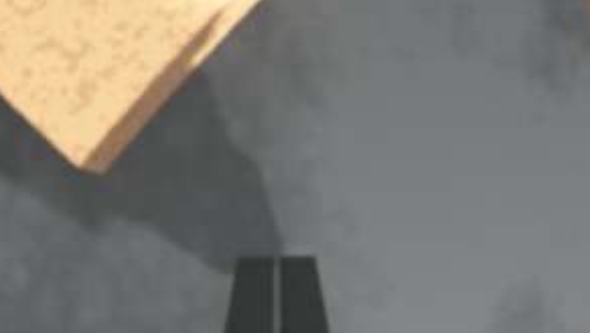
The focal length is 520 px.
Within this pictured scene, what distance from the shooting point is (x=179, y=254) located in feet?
0.505

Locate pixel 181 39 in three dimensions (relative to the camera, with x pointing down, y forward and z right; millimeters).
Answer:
(-32, 128, -29)

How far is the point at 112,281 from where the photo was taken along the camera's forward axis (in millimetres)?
150

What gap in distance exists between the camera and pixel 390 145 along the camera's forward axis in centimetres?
16.7

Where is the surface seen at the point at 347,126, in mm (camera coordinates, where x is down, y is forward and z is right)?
(-13, 165, 17)

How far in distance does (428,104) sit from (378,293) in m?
0.064

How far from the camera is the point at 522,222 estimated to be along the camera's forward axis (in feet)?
0.566

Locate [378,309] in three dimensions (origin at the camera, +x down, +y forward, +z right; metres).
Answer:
(0.046, 0.162, 0.027)

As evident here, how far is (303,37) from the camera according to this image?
6.48 inches

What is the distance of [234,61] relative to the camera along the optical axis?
160mm

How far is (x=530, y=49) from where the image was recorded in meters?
0.178

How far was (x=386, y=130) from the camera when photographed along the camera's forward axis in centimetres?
16.7

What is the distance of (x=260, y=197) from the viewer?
0.521 feet
